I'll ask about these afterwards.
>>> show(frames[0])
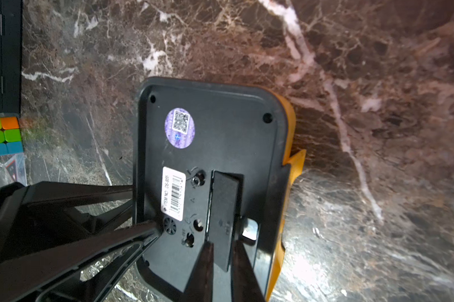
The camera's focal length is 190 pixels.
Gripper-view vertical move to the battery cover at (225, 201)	up
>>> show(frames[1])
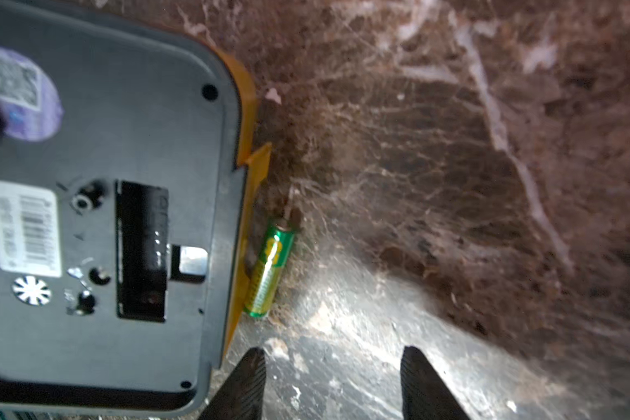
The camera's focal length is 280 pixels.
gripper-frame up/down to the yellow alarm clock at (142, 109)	up: 7 centimetres
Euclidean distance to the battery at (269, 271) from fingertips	5 centimetres
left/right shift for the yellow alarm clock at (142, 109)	left: 6 centimetres
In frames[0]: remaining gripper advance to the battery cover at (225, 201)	2 centimetres
